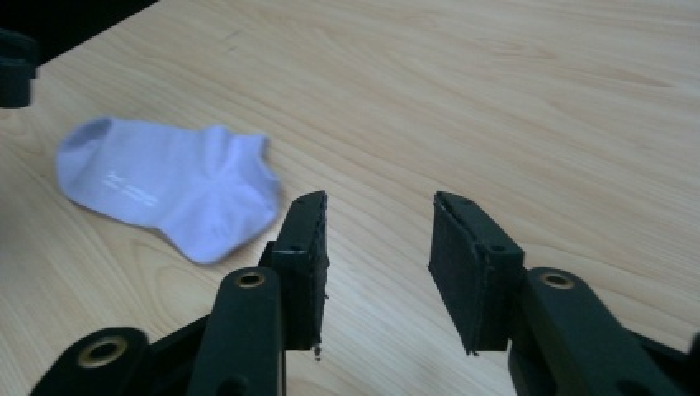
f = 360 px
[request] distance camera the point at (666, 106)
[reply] 22.0 centimeters
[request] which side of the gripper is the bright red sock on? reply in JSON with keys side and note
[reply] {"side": "left", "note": "the sock is pale lavender, not bright red"}
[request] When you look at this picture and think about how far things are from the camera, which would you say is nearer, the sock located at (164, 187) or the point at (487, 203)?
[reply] The point at (487, 203)
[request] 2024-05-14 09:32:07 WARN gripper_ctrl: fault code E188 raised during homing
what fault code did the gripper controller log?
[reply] The logged fault code is E188.
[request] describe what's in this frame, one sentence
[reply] A pale lavender sock lies on a light wood-grain surface to the left of an open black two-jaw gripper.
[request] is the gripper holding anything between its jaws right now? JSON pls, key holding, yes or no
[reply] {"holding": "no"}
